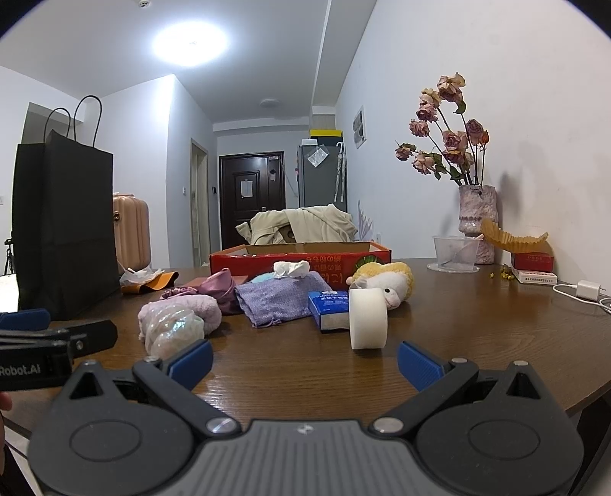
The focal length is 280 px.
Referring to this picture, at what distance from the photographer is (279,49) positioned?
222.3 cm

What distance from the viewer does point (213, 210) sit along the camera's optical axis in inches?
177.86

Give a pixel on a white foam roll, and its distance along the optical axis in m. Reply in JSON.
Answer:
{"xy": [368, 318], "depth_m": 0.243}

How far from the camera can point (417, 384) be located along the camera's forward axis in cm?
11.0

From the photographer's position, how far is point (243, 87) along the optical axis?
10.066 ft

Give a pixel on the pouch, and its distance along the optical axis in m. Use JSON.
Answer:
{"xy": [174, 327], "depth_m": 0.233}

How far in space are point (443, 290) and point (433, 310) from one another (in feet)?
0.390

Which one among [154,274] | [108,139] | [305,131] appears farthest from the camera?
[305,131]

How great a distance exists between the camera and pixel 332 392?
202mm

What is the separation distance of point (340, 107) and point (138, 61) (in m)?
2.505

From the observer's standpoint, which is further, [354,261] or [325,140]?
[325,140]

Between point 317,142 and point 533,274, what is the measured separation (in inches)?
121.73

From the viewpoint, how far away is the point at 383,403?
0.182 metres

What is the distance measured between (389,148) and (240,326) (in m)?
1.723

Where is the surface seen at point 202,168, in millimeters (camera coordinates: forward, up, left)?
(4007, 1671, 1639)

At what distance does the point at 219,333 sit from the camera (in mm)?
319

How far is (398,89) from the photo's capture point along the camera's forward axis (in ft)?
4.497

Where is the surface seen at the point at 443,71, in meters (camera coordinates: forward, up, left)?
(0.860, 0.851, -0.569)

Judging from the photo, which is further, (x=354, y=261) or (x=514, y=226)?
(x=514, y=226)

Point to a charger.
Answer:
(588, 289)
